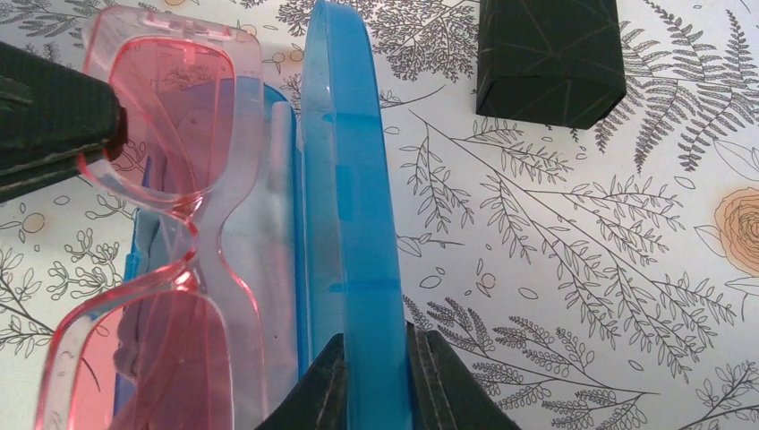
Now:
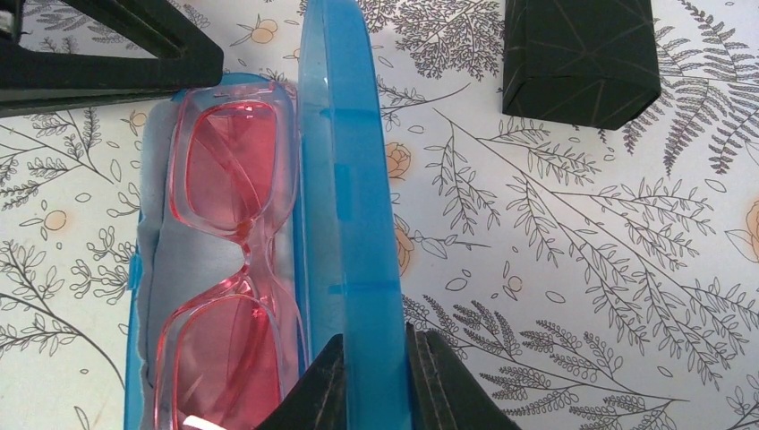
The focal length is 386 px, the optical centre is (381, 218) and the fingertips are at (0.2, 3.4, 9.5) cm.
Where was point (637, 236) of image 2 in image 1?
[609, 233]
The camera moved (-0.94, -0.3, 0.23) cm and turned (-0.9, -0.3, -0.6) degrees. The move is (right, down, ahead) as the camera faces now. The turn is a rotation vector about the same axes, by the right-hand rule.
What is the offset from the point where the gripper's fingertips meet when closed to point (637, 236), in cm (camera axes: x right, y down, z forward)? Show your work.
Match in image 1: (609, 233)
Lens distortion: small
Corrected for the turn = (609, 233) rotated by (0.9, 0.3, 0.6) degrees = (611, 229)
Shift in x = 611 − 637 = -26 px
Pixels from centre = 611 − 381 = 230 px
Depth = (focal length × move right − pixels from centre × move ahead) ÷ shift = (386 × (-0.94) − 230 × 0.23) ÷ (-26) = (-362.84 − 52.9) ÷ (-26) = -415.74 ÷ (-26) = 16.0 cm
Right of the camera ≈ 10.8 cm
Down from the camera ≈ 0.8 cm
Offset = (right, down, depth) − fingertips = (10.8, 0.8, 16.0) − (0.2, 3.4, 9.5) = (10.6, -2.6, 6.5) cm
Between the fingers? no
